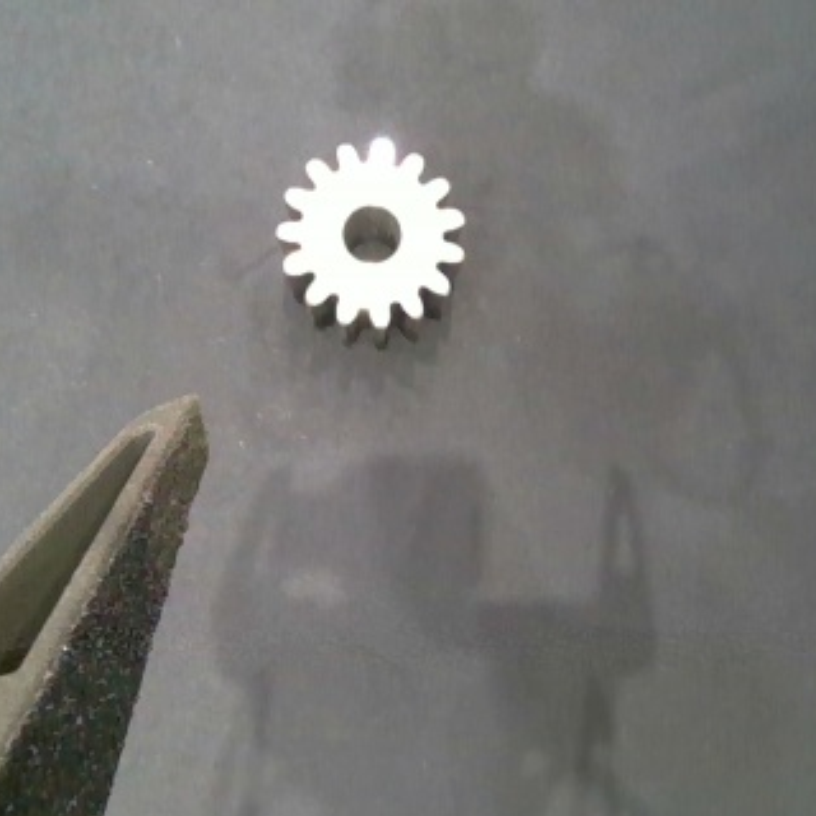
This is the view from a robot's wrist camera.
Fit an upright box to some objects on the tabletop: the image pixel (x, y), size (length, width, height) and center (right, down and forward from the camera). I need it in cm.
silver metal gear: [373, 240], [5.0, 4.7, 3.0], [-1.0, -4.4, 24.0] cm

